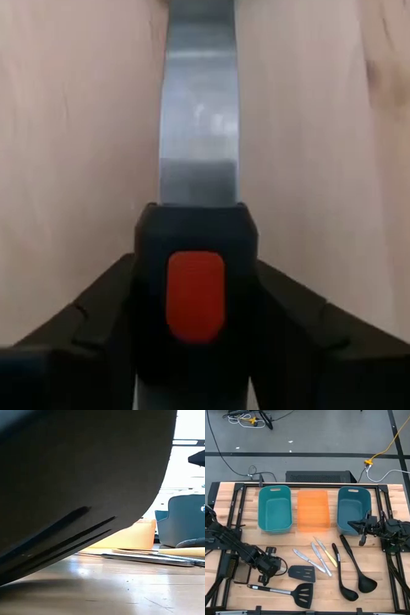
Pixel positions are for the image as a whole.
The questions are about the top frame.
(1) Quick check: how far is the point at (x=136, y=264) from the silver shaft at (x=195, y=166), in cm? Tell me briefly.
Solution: Best guess: 2.5cm.
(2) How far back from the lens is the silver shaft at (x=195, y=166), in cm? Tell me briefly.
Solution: Looks like 8.7cm.
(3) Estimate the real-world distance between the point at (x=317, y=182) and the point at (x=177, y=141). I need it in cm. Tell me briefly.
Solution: About 4.8cm.
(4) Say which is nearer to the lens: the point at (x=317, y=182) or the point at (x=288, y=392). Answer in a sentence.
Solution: The point at (x=288, y=392) is closer.
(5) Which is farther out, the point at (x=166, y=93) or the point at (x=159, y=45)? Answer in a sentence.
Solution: The point at (x=159, y=45) lies farther out.
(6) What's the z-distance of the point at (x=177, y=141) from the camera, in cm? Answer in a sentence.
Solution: The point at (x=177, y=141) sits about 8.7cm away.
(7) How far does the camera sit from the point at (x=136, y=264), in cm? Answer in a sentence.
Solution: The depth is 8.3cm.
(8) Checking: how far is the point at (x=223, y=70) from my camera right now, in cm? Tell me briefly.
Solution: Roughly 9.1cm.
